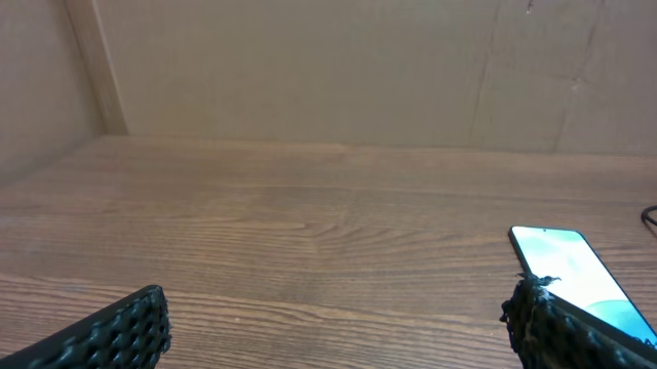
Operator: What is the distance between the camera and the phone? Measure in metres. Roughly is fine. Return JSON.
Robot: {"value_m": 0.35}
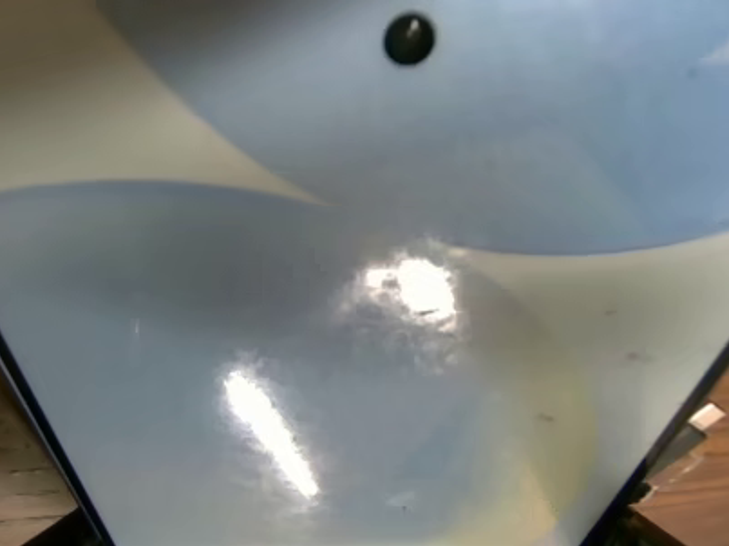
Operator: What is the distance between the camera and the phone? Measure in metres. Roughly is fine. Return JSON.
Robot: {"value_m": 0.05}
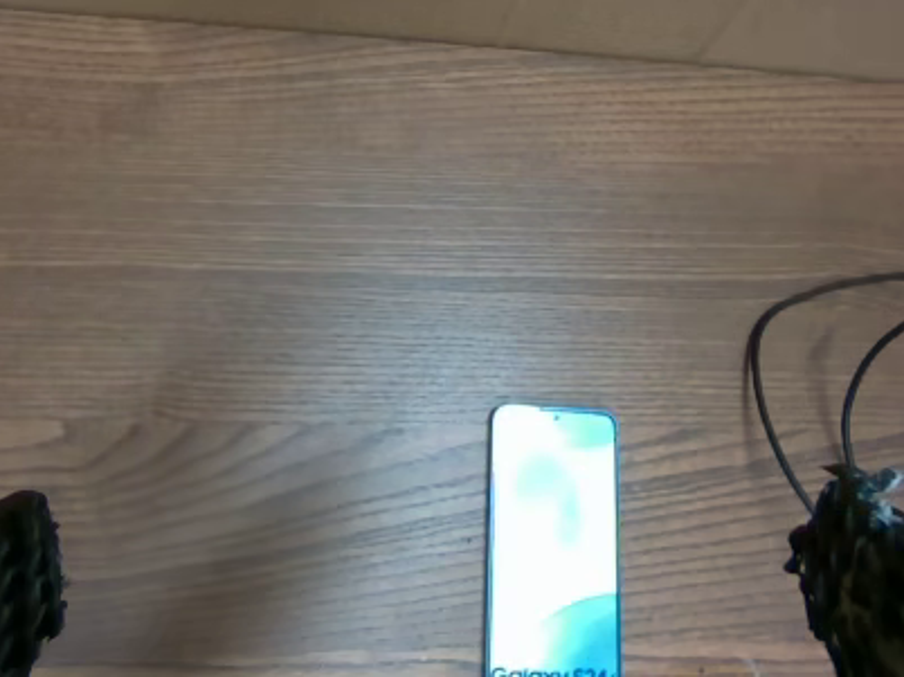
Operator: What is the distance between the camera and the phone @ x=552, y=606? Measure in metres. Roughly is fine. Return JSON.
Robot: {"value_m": 0.40}
